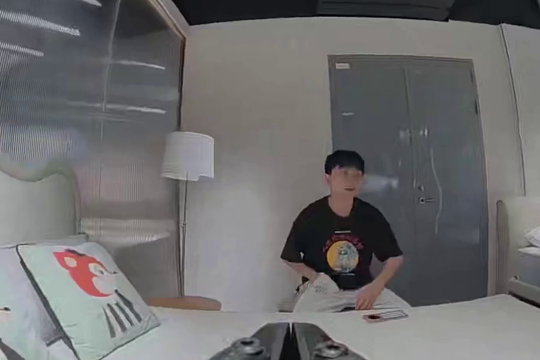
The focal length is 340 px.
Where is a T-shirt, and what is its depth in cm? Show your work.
Location: (339, 246)
Edges: (297, 217), (384, 260)
Size in pixels = sqrt((384 - 297)^2 + (260 - 217)^2) = 97 px
Actual size ≈ 49.5 cm
Distance = focal length * actual size / size in pixels = 340 * 49.5 / 97 = 173.5 cm
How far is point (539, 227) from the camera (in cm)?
253.9
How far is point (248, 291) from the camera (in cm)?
278.4
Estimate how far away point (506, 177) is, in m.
2.882
